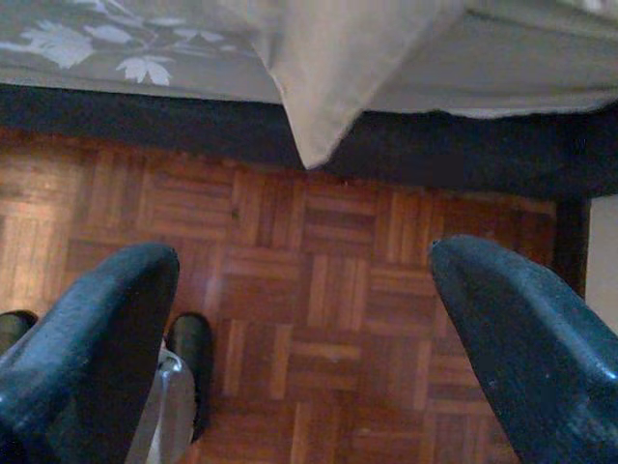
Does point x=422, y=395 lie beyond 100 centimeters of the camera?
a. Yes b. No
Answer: b. No
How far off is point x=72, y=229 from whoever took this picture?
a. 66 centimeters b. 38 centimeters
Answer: a. 66 centimeters
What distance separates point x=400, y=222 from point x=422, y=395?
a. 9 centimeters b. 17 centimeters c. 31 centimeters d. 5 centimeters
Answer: c. 31 centimeters
